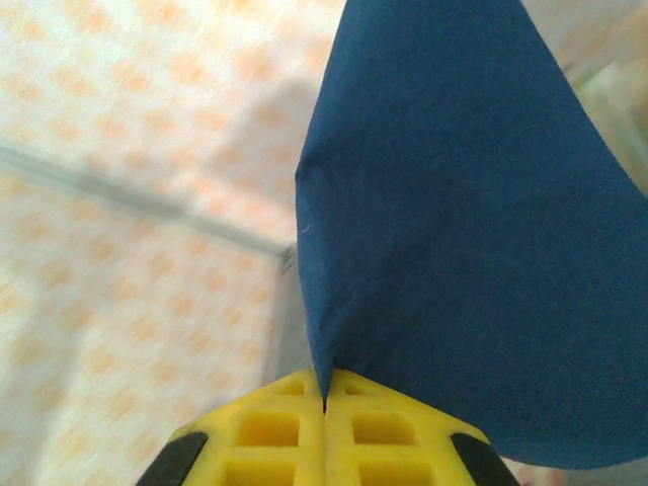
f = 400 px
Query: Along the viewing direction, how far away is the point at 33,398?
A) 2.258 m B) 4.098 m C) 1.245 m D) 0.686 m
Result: D)
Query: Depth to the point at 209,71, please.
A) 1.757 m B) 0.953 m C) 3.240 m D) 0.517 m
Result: D)
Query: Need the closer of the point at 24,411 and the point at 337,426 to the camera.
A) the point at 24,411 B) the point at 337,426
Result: B)
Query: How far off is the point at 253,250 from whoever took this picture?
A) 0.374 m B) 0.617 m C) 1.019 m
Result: C)
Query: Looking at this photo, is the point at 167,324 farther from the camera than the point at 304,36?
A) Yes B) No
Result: A)
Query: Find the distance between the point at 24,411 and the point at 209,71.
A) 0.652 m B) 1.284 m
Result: A)
